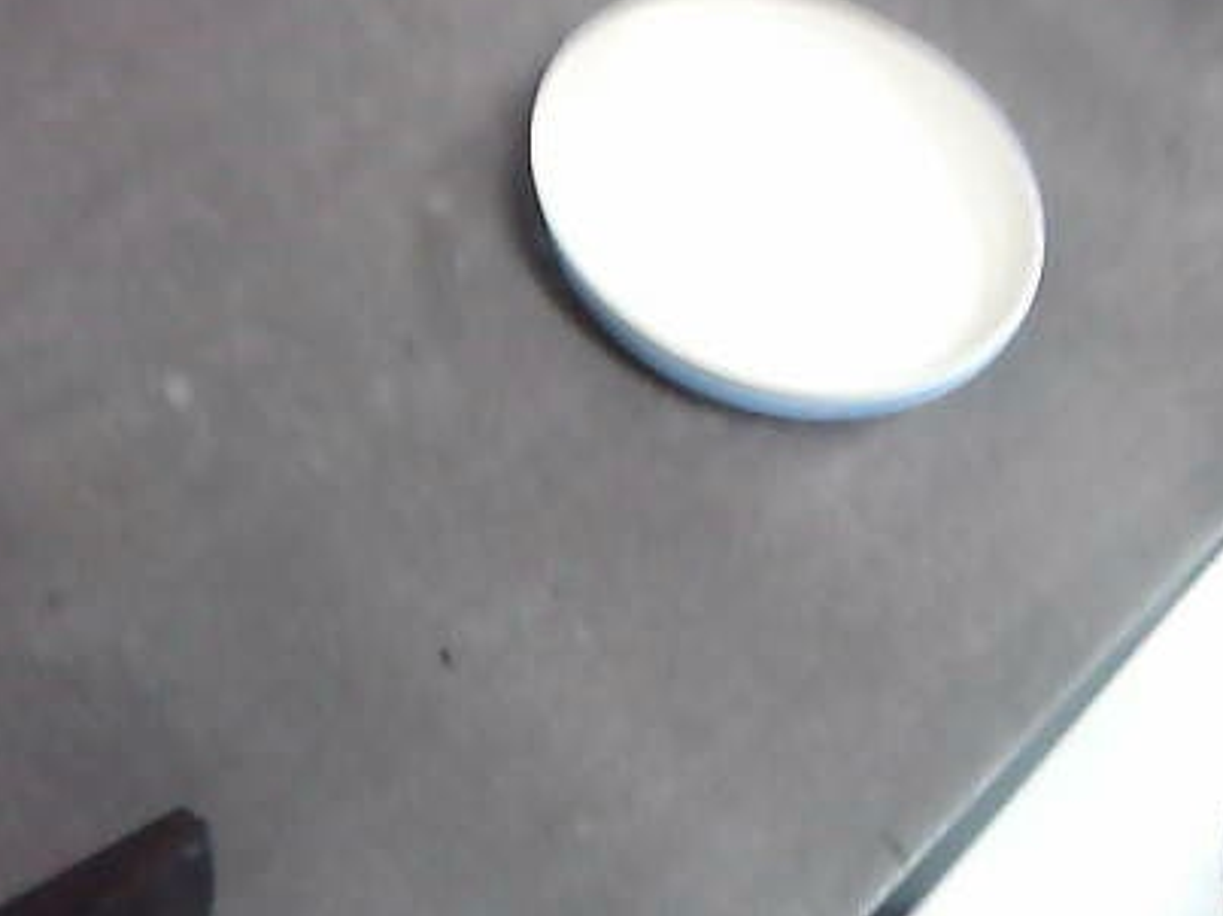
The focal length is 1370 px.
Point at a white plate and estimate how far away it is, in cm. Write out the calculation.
Location: (796, 207)
Opposite edges: (542, 82), (1020, 320)
Size in the image = √((1020 − 542)² + (320 − 82)²) = 534 px
Physical size ≈ 20.7 cm
Depth = focal length × physical size / size in the image = 1370 × 20.7 / 534 = 53.1 cm
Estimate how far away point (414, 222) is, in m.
0.534
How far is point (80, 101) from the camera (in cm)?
53.6
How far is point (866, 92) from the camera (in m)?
0.585
